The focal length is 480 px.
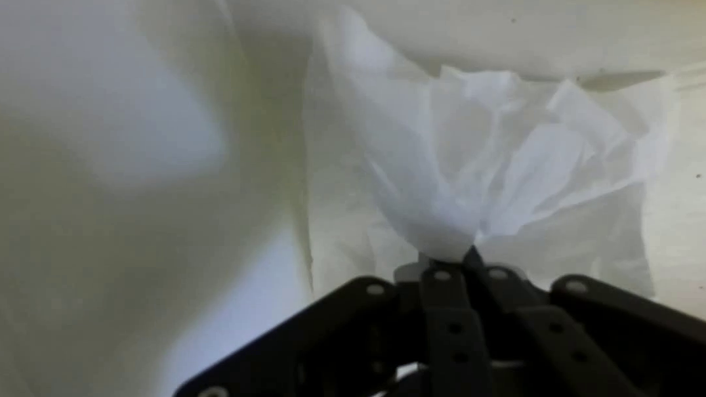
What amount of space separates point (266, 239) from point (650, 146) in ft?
0.51

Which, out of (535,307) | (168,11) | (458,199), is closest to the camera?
(535,307)

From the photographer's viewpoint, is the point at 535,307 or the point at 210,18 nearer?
the point at 535,307

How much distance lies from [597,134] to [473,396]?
11.8 cm

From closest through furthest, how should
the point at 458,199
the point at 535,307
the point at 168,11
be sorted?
the point at 535,307
the point at 458,199
the point at 168,11

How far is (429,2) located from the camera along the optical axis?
164mm

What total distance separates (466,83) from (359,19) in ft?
0.15

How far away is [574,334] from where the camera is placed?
95mm

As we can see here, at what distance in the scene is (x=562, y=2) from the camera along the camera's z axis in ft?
0.50

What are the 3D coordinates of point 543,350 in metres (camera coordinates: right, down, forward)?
(0.036, 0.029, 0.091)

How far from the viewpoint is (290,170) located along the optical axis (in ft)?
0.69

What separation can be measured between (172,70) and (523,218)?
138mm

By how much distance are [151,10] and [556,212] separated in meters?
0.16

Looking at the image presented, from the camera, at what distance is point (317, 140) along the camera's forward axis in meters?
0.19

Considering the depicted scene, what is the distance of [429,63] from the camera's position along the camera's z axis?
173mm

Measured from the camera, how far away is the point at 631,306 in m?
0.11

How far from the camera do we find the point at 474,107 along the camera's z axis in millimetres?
158

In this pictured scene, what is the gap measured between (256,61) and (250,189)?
54 millimetres

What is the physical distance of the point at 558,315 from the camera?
4.02 inches

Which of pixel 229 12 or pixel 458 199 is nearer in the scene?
pixel 458 199

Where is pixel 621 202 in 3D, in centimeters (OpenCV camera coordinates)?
(9.4, 0.1, 16.8)

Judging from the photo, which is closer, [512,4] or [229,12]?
[512,4]

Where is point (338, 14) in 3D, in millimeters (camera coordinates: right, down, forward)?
(-5, -67, 173)
